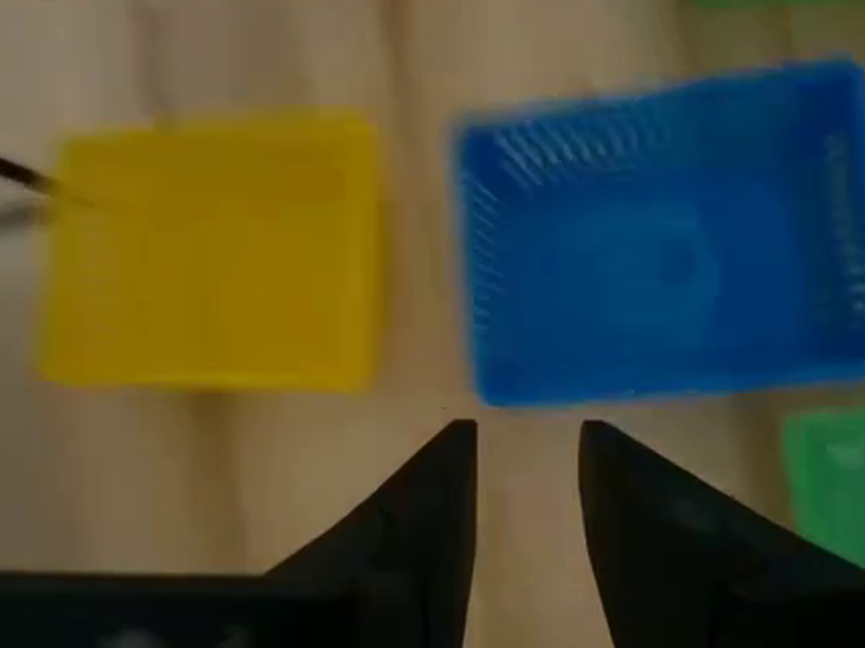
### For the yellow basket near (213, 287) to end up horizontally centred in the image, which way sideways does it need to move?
right

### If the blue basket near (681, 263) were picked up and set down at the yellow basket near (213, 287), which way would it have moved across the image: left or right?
left

